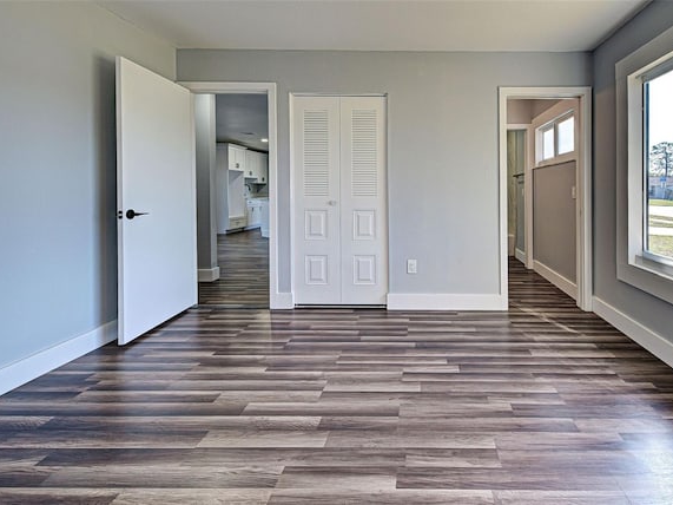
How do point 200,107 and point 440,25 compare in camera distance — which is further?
point 200,107

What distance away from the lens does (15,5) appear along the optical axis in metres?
2.74

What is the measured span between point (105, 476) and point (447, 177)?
362cm

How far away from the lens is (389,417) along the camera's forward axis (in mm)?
2320

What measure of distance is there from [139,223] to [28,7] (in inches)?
55.6

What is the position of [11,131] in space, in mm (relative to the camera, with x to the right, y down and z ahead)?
(-1683, -625, 2701)

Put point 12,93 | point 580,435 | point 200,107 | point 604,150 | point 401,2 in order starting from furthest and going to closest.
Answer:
point 200,107
point 604,150
point 401,2
point 12,93
point 580,435

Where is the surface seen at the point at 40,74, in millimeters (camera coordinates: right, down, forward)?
(-1671, -1002, 2952)

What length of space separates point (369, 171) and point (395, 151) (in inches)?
11.3

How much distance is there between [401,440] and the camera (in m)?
2.09

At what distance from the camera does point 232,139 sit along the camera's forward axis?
12410 millimetres

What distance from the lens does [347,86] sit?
461 cm

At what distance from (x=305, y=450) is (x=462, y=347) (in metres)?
1.72

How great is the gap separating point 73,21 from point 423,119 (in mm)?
2767

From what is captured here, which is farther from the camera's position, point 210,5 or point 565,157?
point 565,157

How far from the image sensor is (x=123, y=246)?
344cm

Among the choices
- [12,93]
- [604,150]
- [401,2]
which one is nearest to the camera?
[12,93]

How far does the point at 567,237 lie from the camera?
5547mm

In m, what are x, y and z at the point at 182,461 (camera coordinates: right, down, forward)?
(-0.57, 0.77, 1.93)

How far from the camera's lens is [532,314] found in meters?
4.44

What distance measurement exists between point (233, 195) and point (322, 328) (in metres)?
10.2

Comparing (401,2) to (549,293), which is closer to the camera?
(401,2)

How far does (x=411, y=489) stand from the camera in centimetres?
174
